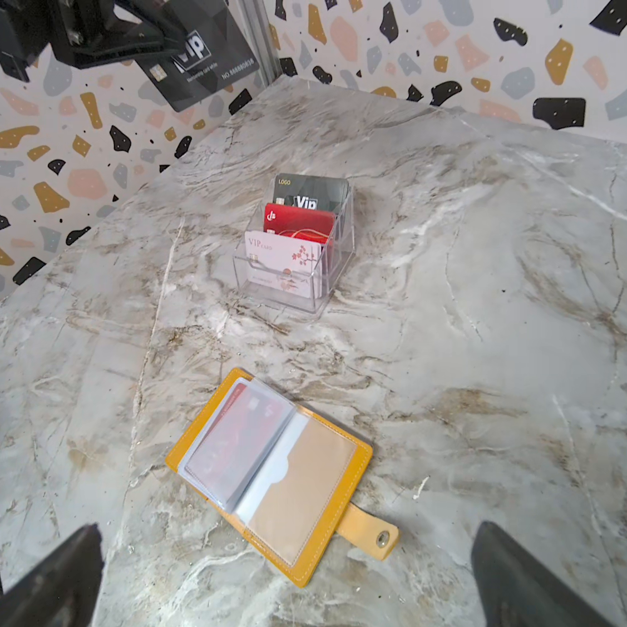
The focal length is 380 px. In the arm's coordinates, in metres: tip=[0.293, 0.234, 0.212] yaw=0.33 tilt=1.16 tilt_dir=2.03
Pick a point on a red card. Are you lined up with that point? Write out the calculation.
Red card: at (241, 446)
Where the gripper would land if lowered straight down: (372, 606)
Offset right in the picture ≈ -0.093 m
Offset up in the picture ≈ 0.106 m
Picture right, in the arm's axes = (cos(yaw), sin(yaw)) = (cos(0.33), sin(0.33)) = (0.946, 0.324)
Picture up, in the arm's axes = (-sin(yaw), cos(yaw)) = (-0.324, 0.946)
Move = offset right * picture right + offset up * picture up = -0.093 * (0.946, 0.324) + 0.106 * (-0.324, 0.946) = (-0.122, 0.070) m
Target = tip + move = (0.293, 0.234) + (-0.122, 0.070) = (0.171, 0.304) m
Length of the move = sqrt((-0.122)^2 + 0.070^2) = 0.141 m
Lined up (within 0.02 m)? 0.141 >= 0.02, so no
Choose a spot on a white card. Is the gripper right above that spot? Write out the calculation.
White card: at (282, 260)
Where the gripper would land if lowered straight down: (372, 606)
Offset right in the picture ≈ -0.047 m
Offset up in the picture ≈ 0.276 m
Picture right, in the arm's axes = (cos(yaw), sin(yaw)) = (cos(0.33), sin(0.33)) = (0.946, 0.324)
Picture up, in the arm's axes = (-sin(yaw), cos(yaw)) = (-0.324, 0.946)
Move = offset right * picture right + offset up * picture up = -0.047 * (0.946, 0.324) + 0.276 * (-0.324, 0.946) = (-0.134, 0.246) m
Target = tip + move = (0.293, 0.234) + (-0.134, 0.246) = (0.159, 0.480) m
Length of the move = sqrt((-0.134)^2 + 0.246^2) = 0.280 m
Lined up (within 0.02 m)? 0.280 >= 0.02, so no
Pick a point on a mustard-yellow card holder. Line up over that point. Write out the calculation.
Mustard-yellow card holder: at (310, 479)
Where the gripper would land if lowered straight down: (372, 606)
Offset right in the picture ≈ -0.035 m
Offset up in the picture ≈ 0.076 m
Picture right, in the arm's axes = (cos(yaw), sin(yaw)) = (cos(0.33), sin(0.33)) = (0.946, 0.324)
Picture up, in the arm's axes = (-sin(yaw), cos(yaw)) = (-0.324, 0.946)
Move = offset right * picture right + offset up * picture up = -0.035 * (0.946, 0.324) + 0.076 * (-0.324, 0.946) = (-0.058, 0.061) m
Target = tip + move = (0.293, 0.234) + (-0.058, 0.061) = (0.235, 0.295) m
Length of the move = sqrt((-0.058)^2 + 0.061^2) = 0.084 m
Lined up before moving (within 0.02 m)? 0.084 >= 0.02, so no
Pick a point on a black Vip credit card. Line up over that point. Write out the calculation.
Black Vip credit card: at (202, 57)
Where the gripper would land if lowered straight down: (372, 606)
Offset right in the picture ≈ -0.045 m
Offset up in the picture ≈ 0.263 m
Picture right, in the arm's axes = (cos(yaw), sin(yaw)) = (cos(0.33), sin(0.33)) = (0.946, 0.324)
Picture up, in the arm's axes = (-sin(yaw), cos(yaw)) = (-0.324, 0.946)
Move = offset right * picture right + offset up * picture up = -0.045 * (0.946, 0.324) + 0.263 * (-0.324, 0.946) = (-0.128, 0.234) m
Target = tip + move = (0.293, 0.234) + (-0.128, 0.234) = (0.165, 0.468) m
Length of the move = sqrt((-0.128)^2 + 0.234^2) = 0.267 m
Lined up before moving (within 0.02 m)? 0.267 >= 0.02, so no
